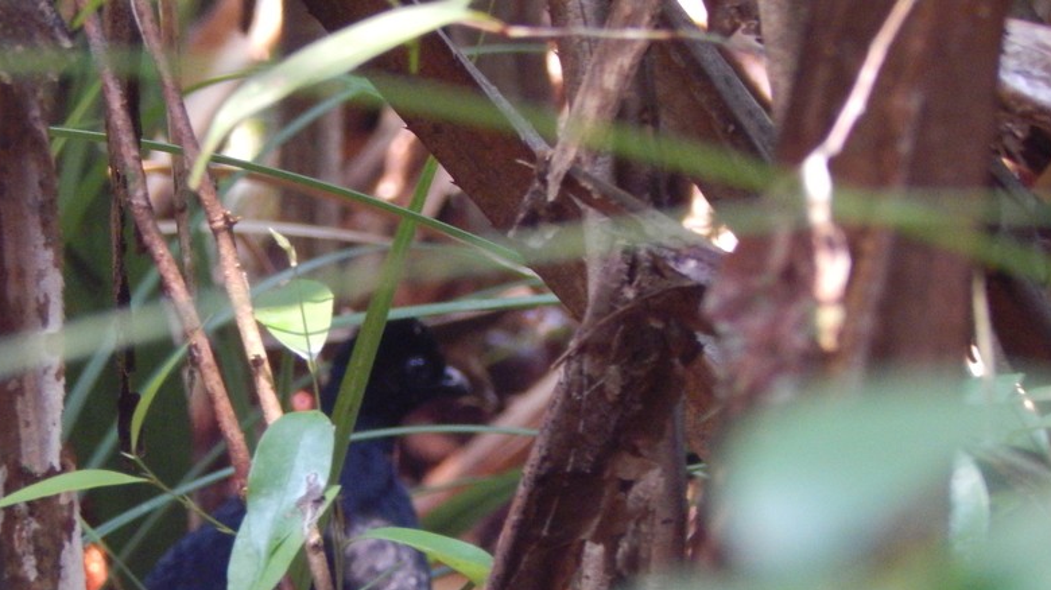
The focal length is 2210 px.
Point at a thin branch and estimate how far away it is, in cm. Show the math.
Pixel: (167, 259)
Edges: (84, 22), (245, 485)
Size in the image = √((245 − 84)² + (485 − 22)²) = 490 px
Real size ≈ 24.1 cm
Depth = focal length × real size ÷ size in the image = 2210 × 24.1 ÷ 490 = 108.7 cm
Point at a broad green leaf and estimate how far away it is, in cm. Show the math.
Pixel: (842, 470)
Edges: (724, 528), (981, 404)
Size in the image = √((981 − 724)² + (528 − 404)²) = 285 px
Real size ≈ 9.0 cm
Depth = focal length × real size ÷ size in the image = 2210 × 9.0 ÷ 285 = 69.8 cm
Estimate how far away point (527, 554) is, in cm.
100.5
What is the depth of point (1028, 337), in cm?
106.6
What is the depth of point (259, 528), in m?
0.974
